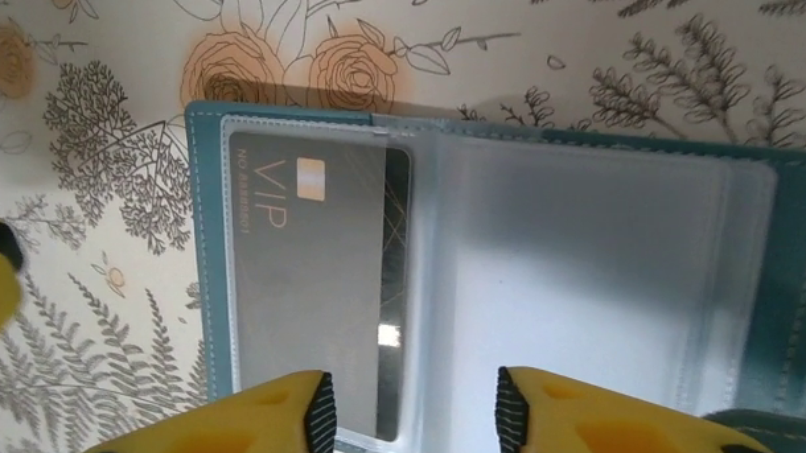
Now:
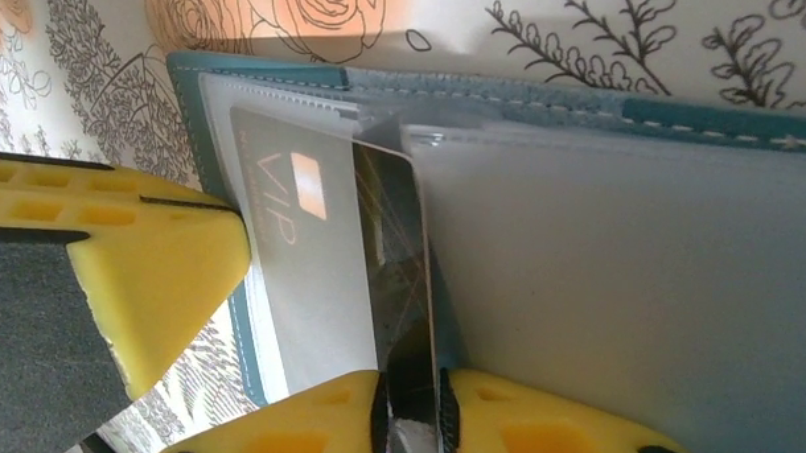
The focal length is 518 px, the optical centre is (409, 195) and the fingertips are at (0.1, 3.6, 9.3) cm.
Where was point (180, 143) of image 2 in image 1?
[185, 192]
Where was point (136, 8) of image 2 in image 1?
[170, 88]
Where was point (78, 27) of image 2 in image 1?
[92, 97]
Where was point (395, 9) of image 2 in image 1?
[399, 104]
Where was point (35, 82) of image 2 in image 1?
[5, 141]
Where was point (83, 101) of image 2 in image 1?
[72, 158]
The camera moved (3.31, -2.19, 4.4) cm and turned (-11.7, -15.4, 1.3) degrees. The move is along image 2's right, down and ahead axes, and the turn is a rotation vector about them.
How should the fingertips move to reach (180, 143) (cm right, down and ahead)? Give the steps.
Match in image 1: (185, 192)
Lens distortion: small
Corrected for the turn = (185, 192) rotated by (11.7, 15.4, -1.3) degrees = (333, 92)
Disparity in x = 333 - 180 = 153 px
Pixels from centre = 333 - 409 = -76 px
Depth = (focal length * move right - pixels from centre * move ahead) / disparity = (518 * 3.31 - (-76) * 4.4) / 153 = (1714.58 - (-334.4)) / 153 = 2048.98 / 153 = 13.4 cm
Right of the camera = (x - centre x) * depth / focal length = (180 - 409) * 13.4 / 518 = -5.9 cm
Down from the camera = (y - centre y) * depth / focal length = (143 - 195) * 13.4 / 518 = -1.3 cm
From the fingertips = (right, down, depth) - fingertips = (-5.9, -1.3, 13.4) - (0.1, 3.6, 9.3) = (-6.0, -4.9, 4.1) cm
Between the fingers? no
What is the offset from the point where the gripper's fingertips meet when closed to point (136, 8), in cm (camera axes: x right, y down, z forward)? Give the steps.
Match in image 1: (170, 88)
Lens distortion: small
Corrected for the turn = (170, 88) rotated by (11.7, 15.4, -1.3) degrees = (311, -11)
Disparity in x = 311 - 136 = 175 px
Pixels from centre = 311 - 409 = -98 px
Depth = (focal length * move right - pixels from centre * move ahead) / disparity = (518 * 3.31 - (-98) * 4.4) / 175 = (1714.58 - (-431.2)) / 175 = 2145.78 / 175 = 12.3 cm
Right of the camera = (x - centre x) * depth / focal length = (136 - 409) * 12.3 / 518 = -6.5 cm
Down from the camera = (y - centre y) * depth / focal length = (8 - 195) * 12.3 / 518 = -4.4 cm
From the fingertips = (right, down, depth) - fingertips = (-6.5, -4.4, 12.3) - (0.1, 3.6, 9.3) = (-6.6, -8.0, 3.0) cm
Between the fingers? no
